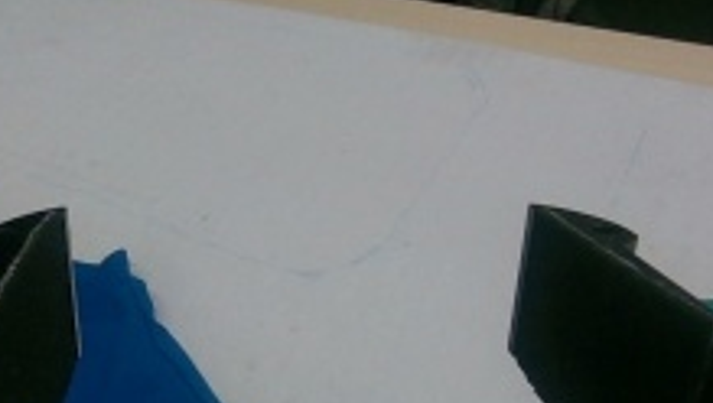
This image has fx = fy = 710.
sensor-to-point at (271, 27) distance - 17.5 inches
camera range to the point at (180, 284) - 10.7 inches
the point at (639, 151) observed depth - 13.2 inches
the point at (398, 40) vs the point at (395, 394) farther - The point at (398, 40)
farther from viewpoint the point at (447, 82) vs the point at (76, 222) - The point at (447, 82)
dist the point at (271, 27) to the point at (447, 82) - 4.8 inches
